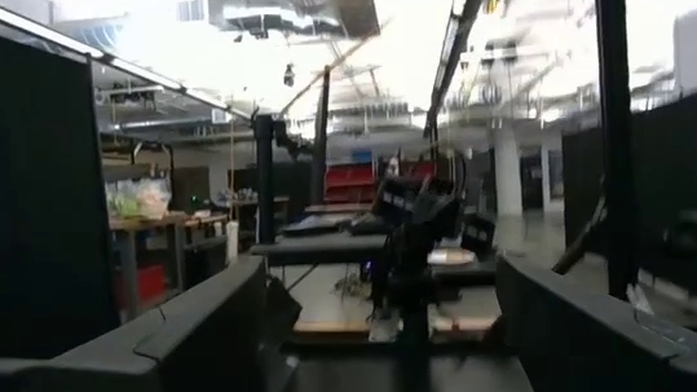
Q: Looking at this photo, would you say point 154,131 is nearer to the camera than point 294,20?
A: No
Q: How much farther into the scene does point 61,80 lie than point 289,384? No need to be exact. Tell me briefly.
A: Point 61,80 is more remote from the camera than point 289,384 by 1.0 meters.
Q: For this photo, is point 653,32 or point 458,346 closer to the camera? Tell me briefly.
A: Point 653,32 and point 458,346 differ in depth, and the closer of them is point 458,346.
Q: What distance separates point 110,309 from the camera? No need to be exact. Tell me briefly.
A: From where the picture was taken, point 110,309 is about 1.7 meters away.
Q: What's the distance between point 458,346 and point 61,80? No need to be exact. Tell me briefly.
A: The segment joining point 458,346 and point 61,80 has a length of 1.7 meters.
